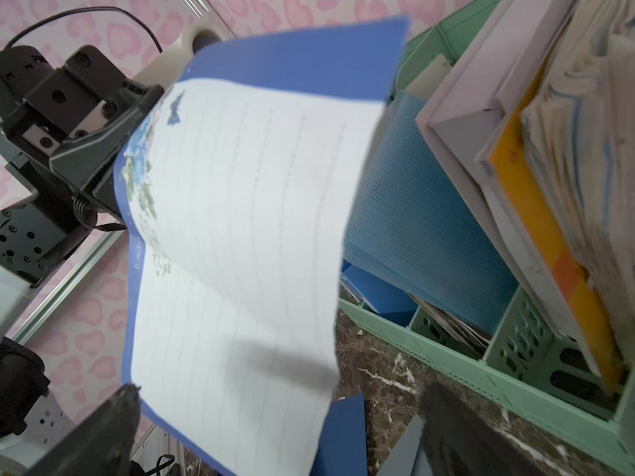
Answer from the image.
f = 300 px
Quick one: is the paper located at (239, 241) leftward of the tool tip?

yep

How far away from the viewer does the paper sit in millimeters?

76

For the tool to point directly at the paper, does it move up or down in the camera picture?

up

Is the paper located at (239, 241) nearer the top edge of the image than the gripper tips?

yep

